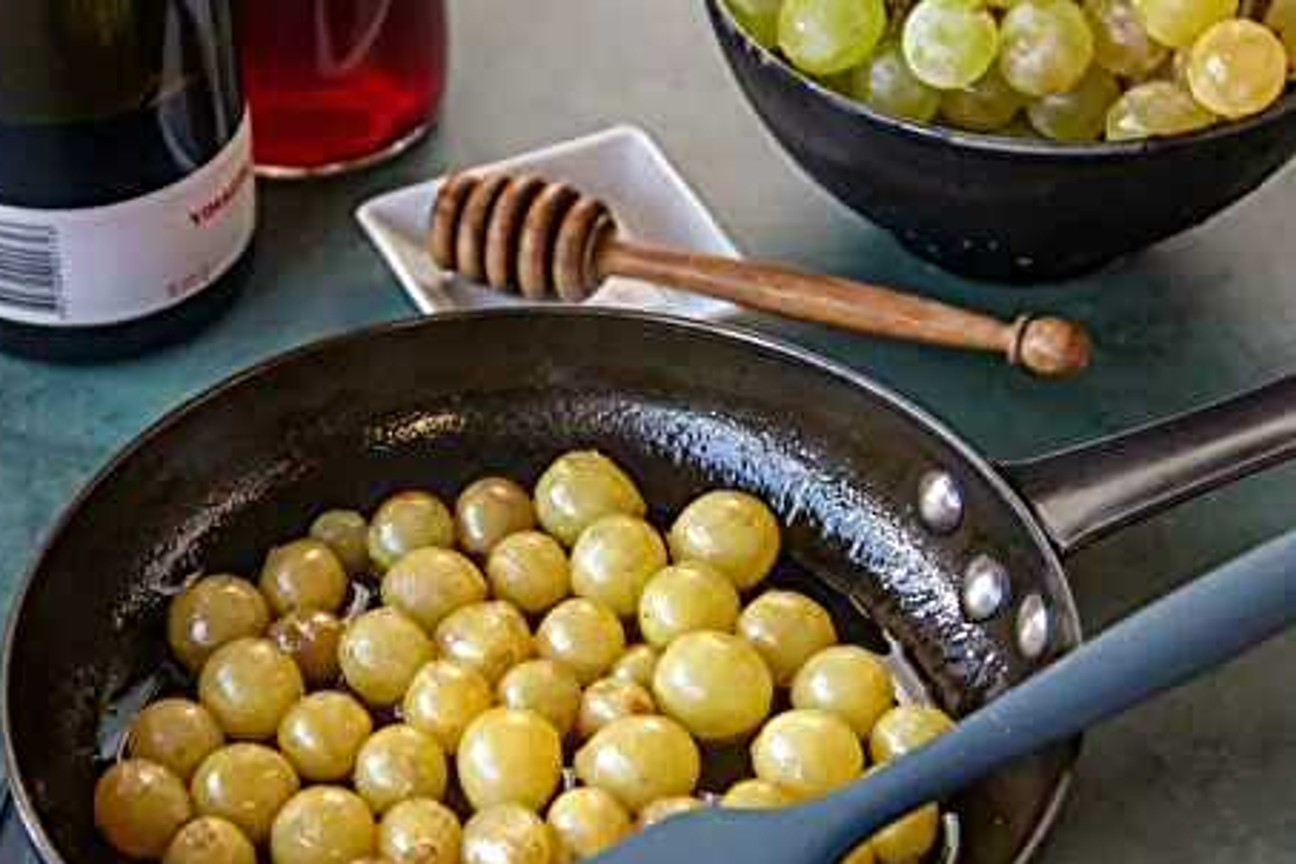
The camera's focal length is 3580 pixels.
What size is the honey dipper handle at pixel <853, 307> along its longest edge? Give it in centimetres. -> ~11.8 cm.
What does the green grape at pixel <1154, 113> measure lengthwise? Give it in centimetres. -> ~2.2 cm.
